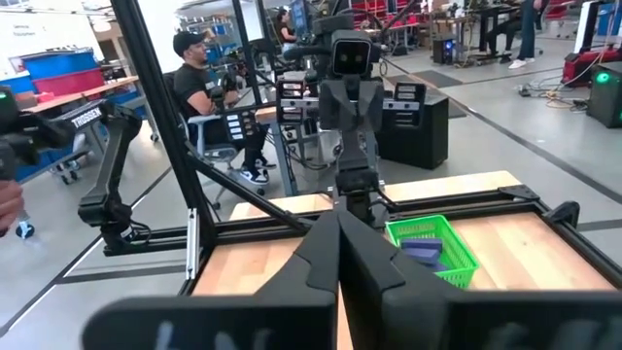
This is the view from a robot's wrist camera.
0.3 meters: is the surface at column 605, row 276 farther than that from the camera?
Yes.

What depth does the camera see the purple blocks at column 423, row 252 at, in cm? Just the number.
56.6

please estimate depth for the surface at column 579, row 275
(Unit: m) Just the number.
0.495

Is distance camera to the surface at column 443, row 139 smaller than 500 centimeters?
Yes.

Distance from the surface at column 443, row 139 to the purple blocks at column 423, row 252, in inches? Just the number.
84.4

